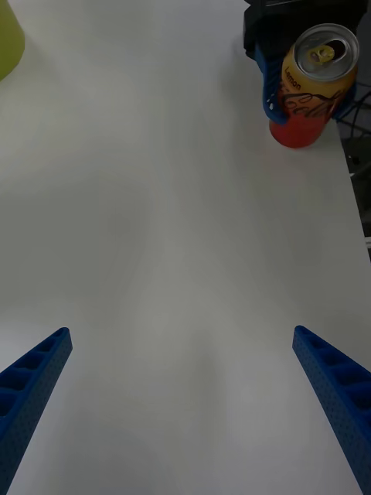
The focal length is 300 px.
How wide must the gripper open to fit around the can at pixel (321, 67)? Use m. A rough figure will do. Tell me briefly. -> Somewhere near 0.06 metres.
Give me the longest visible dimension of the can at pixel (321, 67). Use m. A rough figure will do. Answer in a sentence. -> My estimate is 0.13 metres.
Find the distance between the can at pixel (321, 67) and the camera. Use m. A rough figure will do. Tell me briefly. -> About 0.24 metres from the camera.
